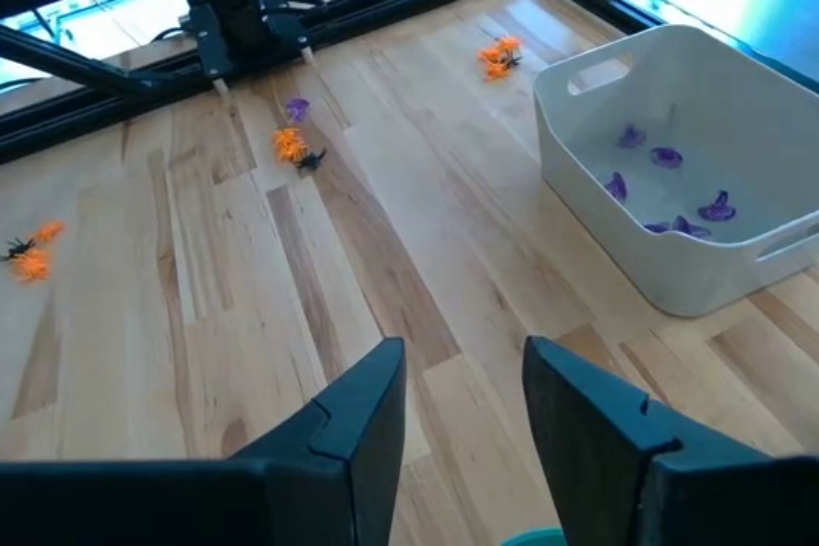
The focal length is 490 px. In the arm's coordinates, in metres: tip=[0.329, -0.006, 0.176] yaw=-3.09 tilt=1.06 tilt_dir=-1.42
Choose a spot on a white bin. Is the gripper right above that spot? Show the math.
White bin: pixel (780, 152)
Spot straight below the gripper: (509, 540)
Error right in the image ≈ 0.208 m
Error up in the image ≈ 0.220 m
Image right, in the arm's axes = (cos(yaw), sin(yaw)) = (cos(-3.09), sin(-3.09)) = (-0.999, -0.052)
Image up, in the arm's axes = (-sin(yaw), cos(yaw)) = (0.052, -0.999)
Move = error right × image right + error up × image up = 0.208 × (-0.999, -0.052) + 0.220 × (0.052, -0.999) = (-0.196, -0.231) m
Target = tip + move = (0.329, -0.006) + (-0.196, -0.231) = (0.133, -0.237) m
Distance to move = √((-0.196)² + (-0.231)²) = 0.303 m
Lined up (within 0.02 m)? 0.303 ≥ 0.02, so no
